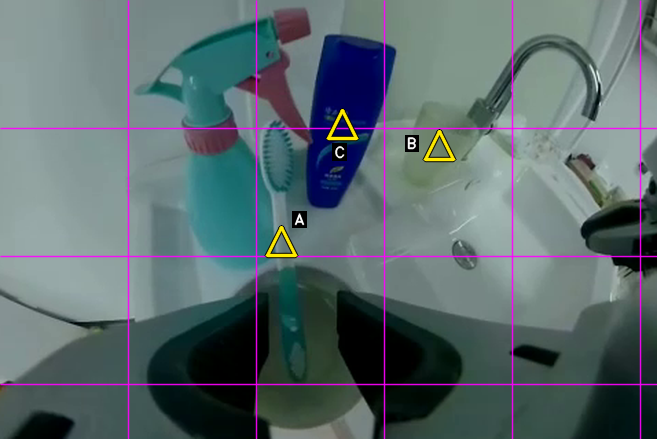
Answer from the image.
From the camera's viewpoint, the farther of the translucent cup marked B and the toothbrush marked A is the translucent cup.
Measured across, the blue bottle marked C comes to 2 inches.
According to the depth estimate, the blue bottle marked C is 6 inches from the camera.
